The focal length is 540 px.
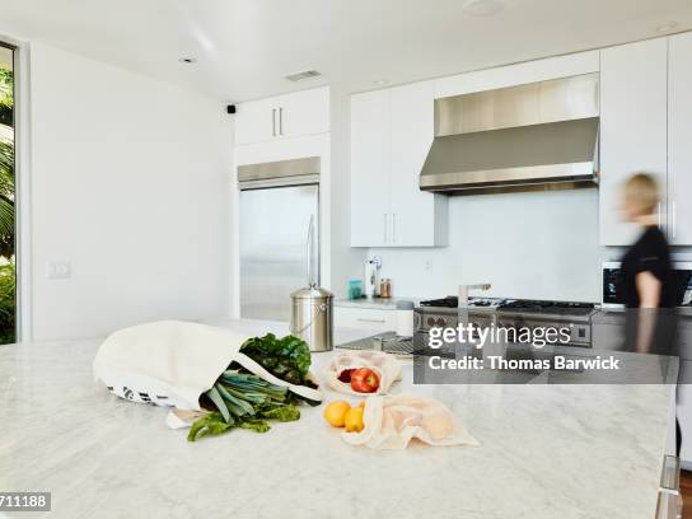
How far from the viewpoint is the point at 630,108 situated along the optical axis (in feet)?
10.4

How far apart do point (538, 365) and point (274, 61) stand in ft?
8.55

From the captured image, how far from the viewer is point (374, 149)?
13.4 ft

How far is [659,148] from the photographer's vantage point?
3.08 meters

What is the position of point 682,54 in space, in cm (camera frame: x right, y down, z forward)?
(188, -115, 301)

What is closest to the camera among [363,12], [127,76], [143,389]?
[143,389]

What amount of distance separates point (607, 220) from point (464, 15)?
1.47 metres

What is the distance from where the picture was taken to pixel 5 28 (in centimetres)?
293

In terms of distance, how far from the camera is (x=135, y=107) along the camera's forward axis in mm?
3682

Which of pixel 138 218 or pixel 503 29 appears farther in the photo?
pixel 138 218

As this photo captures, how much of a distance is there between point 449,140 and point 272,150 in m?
1.40

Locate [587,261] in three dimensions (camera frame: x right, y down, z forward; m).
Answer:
(1.59, 0.01, 3.54)

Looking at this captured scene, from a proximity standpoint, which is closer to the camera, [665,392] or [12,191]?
[665,392]

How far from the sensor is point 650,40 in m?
3.10

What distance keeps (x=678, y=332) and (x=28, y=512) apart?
9.88ft

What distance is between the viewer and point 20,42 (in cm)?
309

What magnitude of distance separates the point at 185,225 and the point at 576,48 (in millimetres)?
2923

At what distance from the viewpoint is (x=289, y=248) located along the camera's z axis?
162 inches

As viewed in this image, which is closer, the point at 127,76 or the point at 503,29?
the point at 503,29

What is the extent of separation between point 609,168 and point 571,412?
7.97ft

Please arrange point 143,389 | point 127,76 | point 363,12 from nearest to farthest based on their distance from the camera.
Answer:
1. point 143,389
2. point 363,12
3. point 127,76

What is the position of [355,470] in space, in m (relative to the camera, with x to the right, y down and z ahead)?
(0.02, 0.36, 0.90)

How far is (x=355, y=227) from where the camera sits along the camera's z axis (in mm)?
4196
